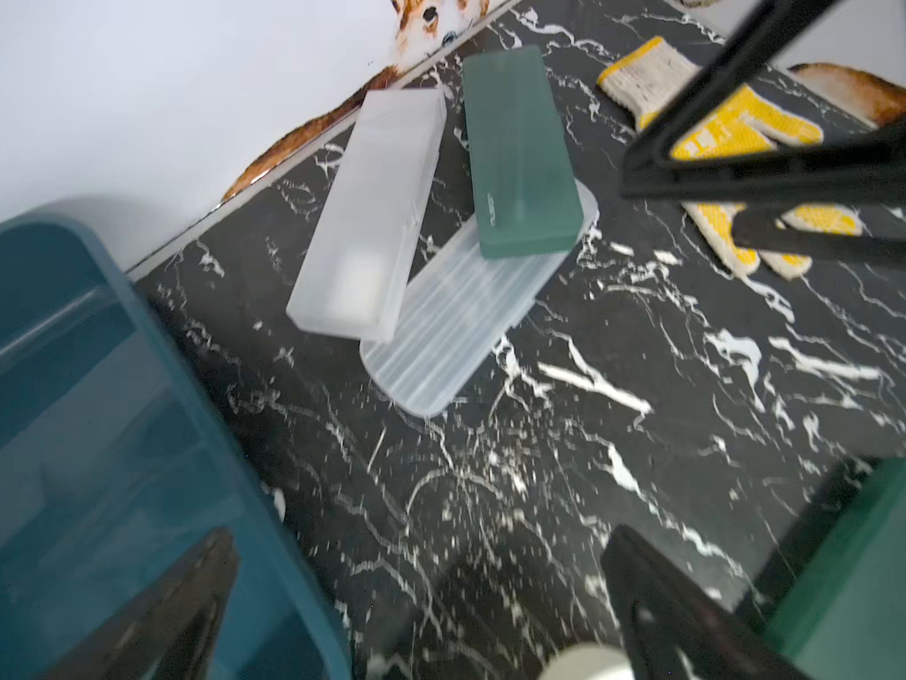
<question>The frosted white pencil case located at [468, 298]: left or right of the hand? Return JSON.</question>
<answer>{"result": "right"}</answer>
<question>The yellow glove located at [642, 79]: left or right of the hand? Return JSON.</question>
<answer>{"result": "right"}</answer>
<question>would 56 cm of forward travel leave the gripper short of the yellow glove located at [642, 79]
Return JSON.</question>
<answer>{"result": false}</answer>
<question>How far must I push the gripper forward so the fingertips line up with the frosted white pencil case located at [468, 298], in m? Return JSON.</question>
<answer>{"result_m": 0.196}</answer>
